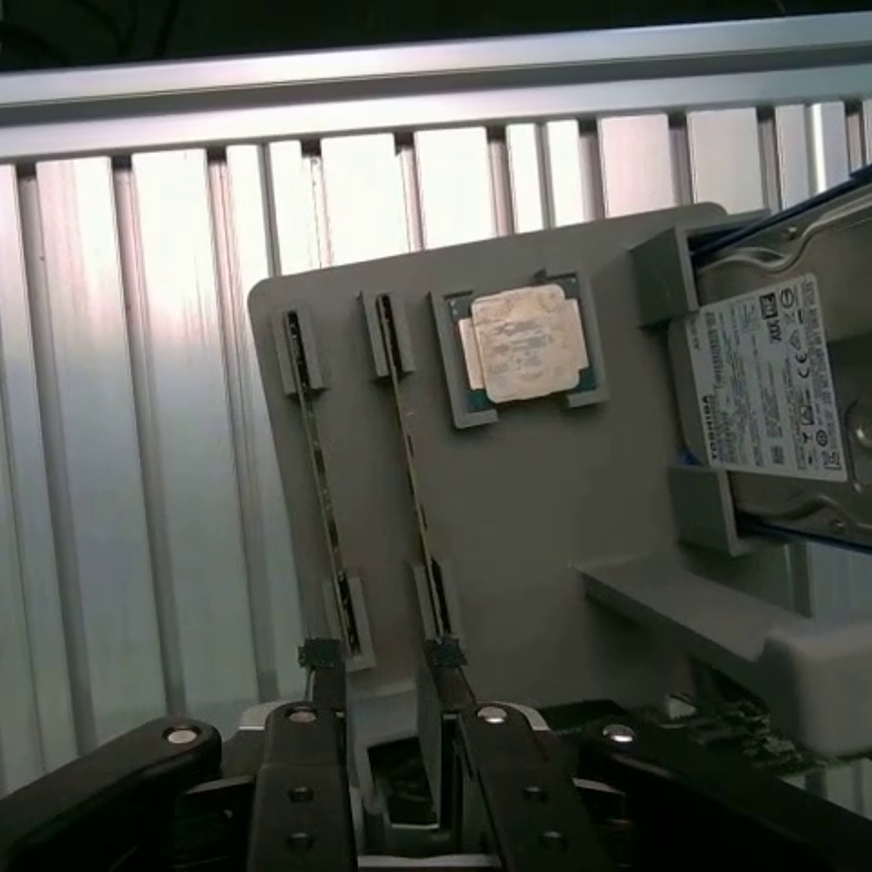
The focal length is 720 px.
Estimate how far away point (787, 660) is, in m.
0.170
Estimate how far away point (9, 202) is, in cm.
29.8
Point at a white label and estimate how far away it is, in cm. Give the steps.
Position in the image: (758, 349)
Edge pixels: (748, 293), (779, 474)
Apparent size = sqrt((779 - 748)^2 + (474 - 293)^2) = 184 px
True size: about 6.1 cm
Depth = focal length * true size / apparent size = 720 * 6.1 / 184 = 23.9 cm
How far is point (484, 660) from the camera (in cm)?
29.8
